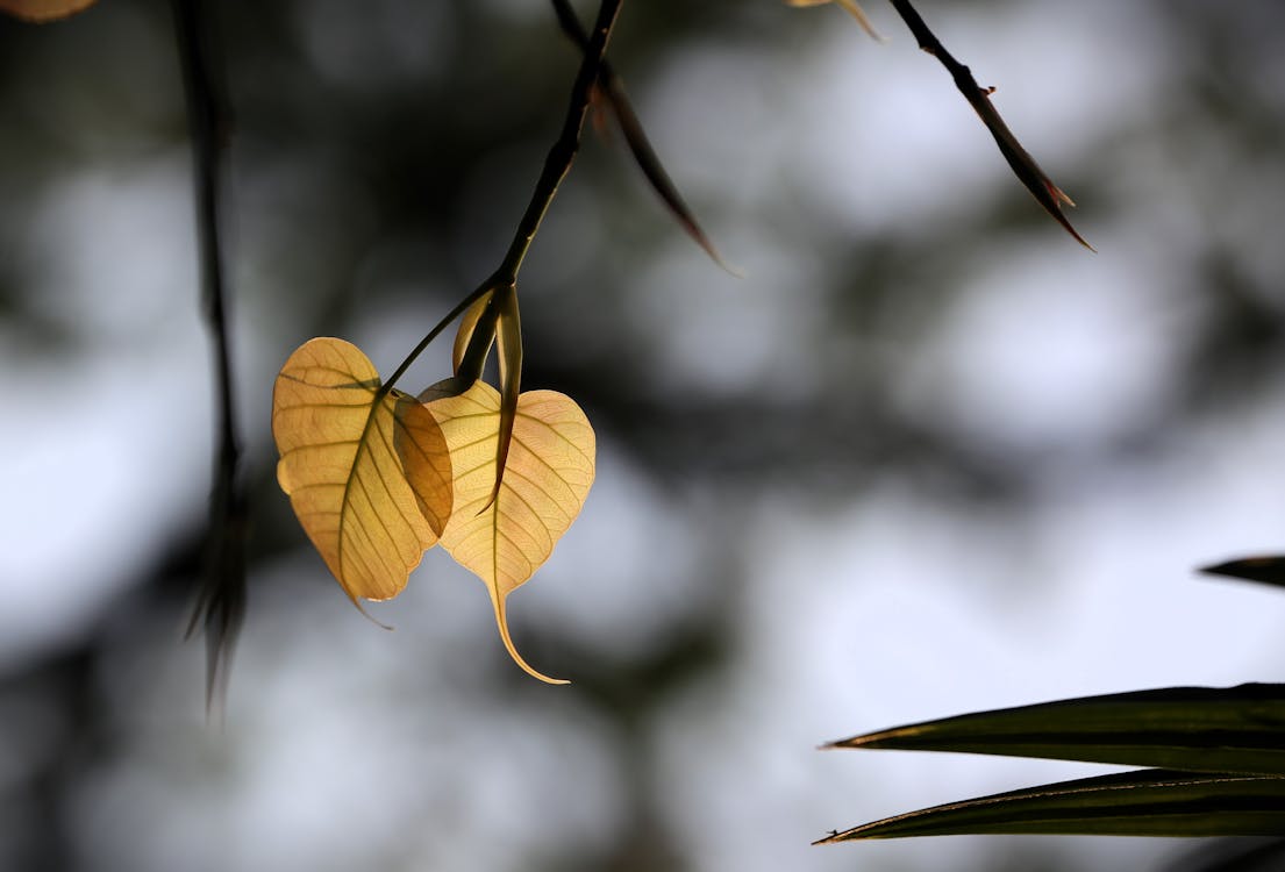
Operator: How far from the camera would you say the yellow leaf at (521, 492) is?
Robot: Approximately 0.413 m
